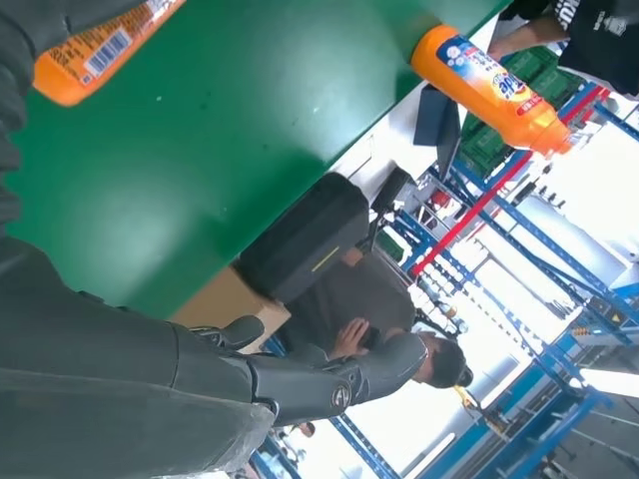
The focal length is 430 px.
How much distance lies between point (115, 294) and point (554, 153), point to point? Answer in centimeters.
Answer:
68.5 cm
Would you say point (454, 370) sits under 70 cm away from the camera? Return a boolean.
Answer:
false
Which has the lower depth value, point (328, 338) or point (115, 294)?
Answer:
point (115, 294)
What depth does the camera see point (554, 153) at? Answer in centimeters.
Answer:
66.8 cm
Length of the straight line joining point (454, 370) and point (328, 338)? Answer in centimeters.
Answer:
43.5 cm
